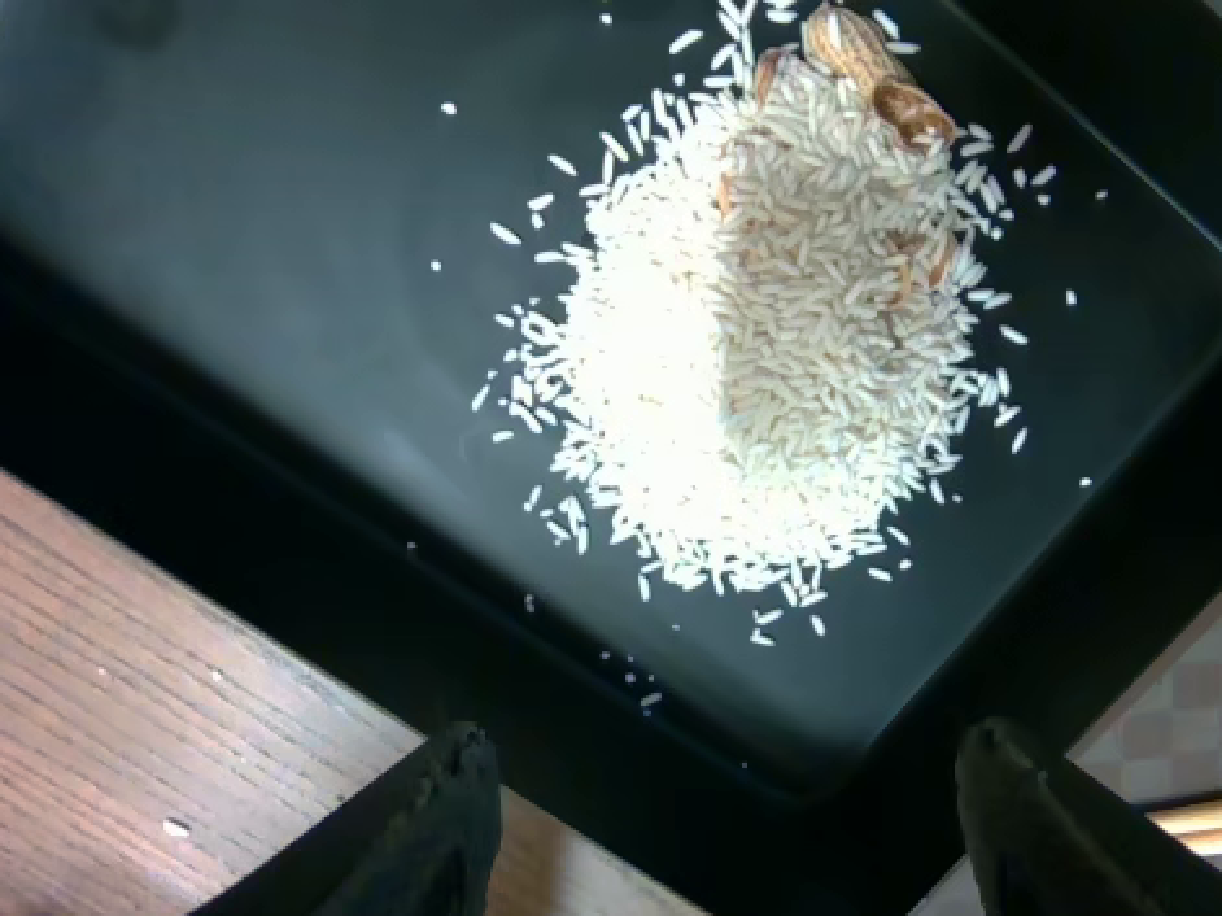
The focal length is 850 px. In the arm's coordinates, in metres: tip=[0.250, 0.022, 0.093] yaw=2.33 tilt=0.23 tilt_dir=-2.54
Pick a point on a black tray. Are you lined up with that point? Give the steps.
Black tray: pixel (201, 180)
Where the gripper would land: (702, 517)
Error right in the image ≈ -0.107 m
Error up in the image ≈ 0.074 m
Image right, in the arm's axes = (cos(yaw), sin(yaw)) = (cos(2.33), sin(2.33)) = (-0.688, 0.725)
Image up, in the arm's axes = (-sin(yaw), cos(yaw)) = (-0.725, -0.688)
Move = error right * image right + error up * image up = -0.107 * (-0.688, 0.725) + 0.074 * (-0.725, -0.688) = (0.020, -0.128) m
Target = tip + move = (0.250, 0.022) + (0.020, -0.128) = (0.270, -0.106) m
Distance to move = sqrt(0.020^2 + (-0.128)^2) = 0.130 m
Lined up (within 0.02 m)? 0.130 >= 0.02, so no
